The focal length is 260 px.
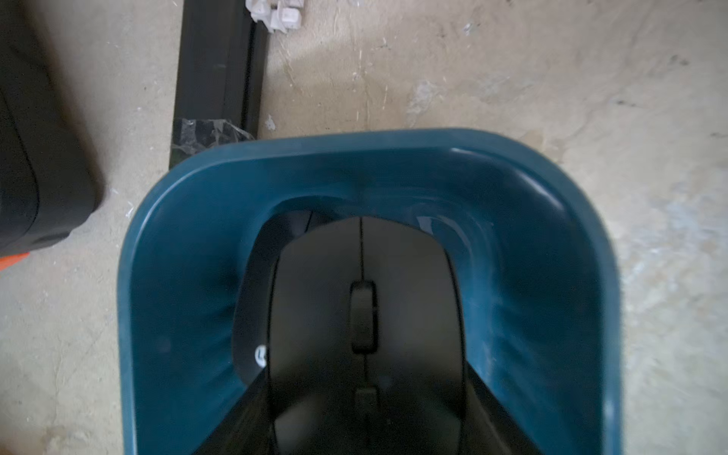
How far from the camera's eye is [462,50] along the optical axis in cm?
13.6

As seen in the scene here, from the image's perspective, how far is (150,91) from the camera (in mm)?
159

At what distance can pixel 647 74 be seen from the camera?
0.13 m

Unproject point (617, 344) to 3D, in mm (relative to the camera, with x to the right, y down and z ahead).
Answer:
(74, 32, 74)

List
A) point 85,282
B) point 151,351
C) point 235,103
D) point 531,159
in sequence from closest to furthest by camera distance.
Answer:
1. point 531,159
2. point 151,351
3. point 235,103
4. point 85,282

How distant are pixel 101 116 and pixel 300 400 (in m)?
0.21

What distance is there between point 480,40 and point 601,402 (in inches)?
6.04

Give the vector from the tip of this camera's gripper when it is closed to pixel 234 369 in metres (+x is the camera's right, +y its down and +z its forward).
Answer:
(-0.068, 0.020, 0.040)

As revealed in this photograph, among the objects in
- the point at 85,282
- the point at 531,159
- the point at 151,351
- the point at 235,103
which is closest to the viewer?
the point at 531,159

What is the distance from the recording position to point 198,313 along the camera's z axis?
12.0cm

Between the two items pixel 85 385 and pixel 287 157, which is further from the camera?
pixel 85 385

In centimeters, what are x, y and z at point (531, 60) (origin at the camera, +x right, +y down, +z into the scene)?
(8.9, -8.1, 13.3)

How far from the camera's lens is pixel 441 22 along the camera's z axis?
0.450ft

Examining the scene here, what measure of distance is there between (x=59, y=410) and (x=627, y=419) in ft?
1.17

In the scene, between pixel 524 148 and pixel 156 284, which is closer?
pixel 524 148

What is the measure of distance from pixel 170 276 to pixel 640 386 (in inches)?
9.35

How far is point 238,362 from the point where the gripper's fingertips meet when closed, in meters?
0.07

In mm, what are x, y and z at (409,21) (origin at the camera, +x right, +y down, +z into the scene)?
(26, -104, 139)

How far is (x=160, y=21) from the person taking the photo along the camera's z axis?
156 mm

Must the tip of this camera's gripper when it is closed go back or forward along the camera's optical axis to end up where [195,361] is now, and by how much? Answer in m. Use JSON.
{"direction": "forward", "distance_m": 0.021}

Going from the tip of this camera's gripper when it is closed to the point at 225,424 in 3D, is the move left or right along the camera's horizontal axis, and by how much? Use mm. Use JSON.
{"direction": "left", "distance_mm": 30}

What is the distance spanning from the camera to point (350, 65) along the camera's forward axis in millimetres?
143

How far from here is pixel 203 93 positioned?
14.0cm

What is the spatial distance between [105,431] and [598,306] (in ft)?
0.94

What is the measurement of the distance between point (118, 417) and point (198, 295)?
136 mm

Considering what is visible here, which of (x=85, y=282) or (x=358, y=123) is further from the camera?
(x=85, y=282)

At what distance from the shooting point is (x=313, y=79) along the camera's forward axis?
0.14 m
